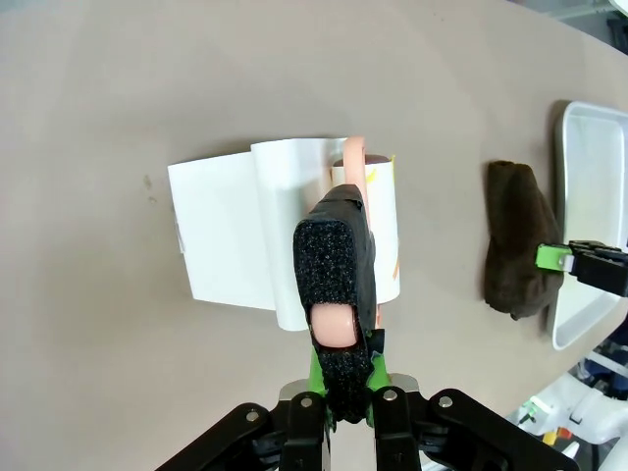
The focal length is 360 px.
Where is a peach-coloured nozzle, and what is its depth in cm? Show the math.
Location: (332, 319)
Edge pixels: (312, 328), (353, 323)
Apparent size = sqrt((353 - 312)^2 + (328 - 323)^2) = 41 px
Real size: about 1.2 cm
Depth = focal length * real size / apparent size = 360 * 1.2 / 41 = 10.5 cm
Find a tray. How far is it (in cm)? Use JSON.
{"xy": [592, 132], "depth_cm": 41.1}
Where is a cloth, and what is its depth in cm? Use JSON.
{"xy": [520, 288], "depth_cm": 33.6}
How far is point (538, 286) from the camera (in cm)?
32.5
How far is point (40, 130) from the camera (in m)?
0.197
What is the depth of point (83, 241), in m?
0.226
